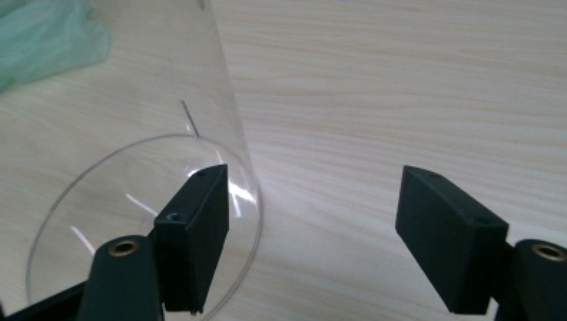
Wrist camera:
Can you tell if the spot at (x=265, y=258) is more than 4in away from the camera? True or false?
true
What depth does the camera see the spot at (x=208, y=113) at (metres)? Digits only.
0.241
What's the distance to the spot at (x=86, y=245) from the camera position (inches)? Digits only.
7.3
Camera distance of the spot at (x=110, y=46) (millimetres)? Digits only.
321
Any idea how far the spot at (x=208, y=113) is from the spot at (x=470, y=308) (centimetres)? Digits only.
21.0
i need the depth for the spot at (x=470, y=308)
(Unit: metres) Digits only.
0.070
